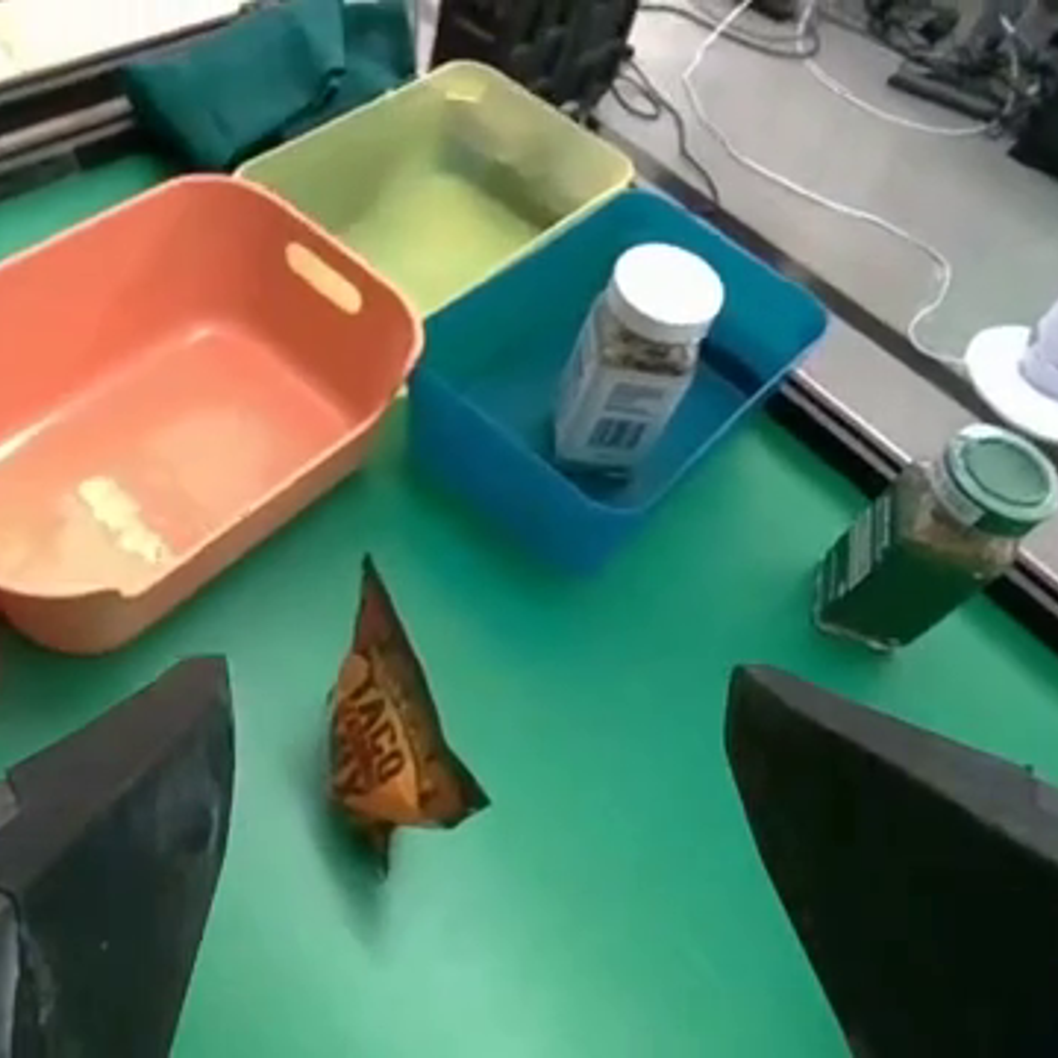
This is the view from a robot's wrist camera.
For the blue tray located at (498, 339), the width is 5.2 inches.
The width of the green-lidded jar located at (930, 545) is 2.0 inches.
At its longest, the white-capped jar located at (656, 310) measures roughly 4.2 inches.
